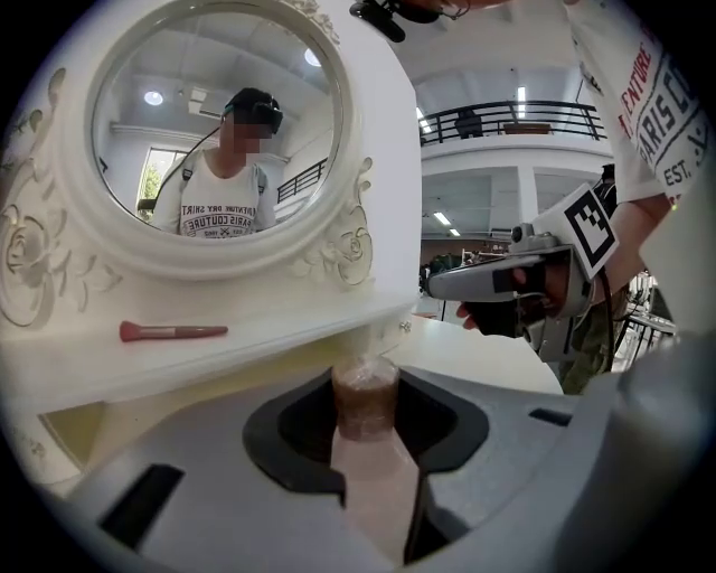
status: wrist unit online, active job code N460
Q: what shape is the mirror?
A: roughly round or oval
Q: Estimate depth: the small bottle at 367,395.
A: 0.07 m
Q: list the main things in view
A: mirror, brush, small clear container, gripper jaws, handheld device with marker, person, railing
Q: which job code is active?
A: N460
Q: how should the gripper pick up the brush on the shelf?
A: gently, by the handle
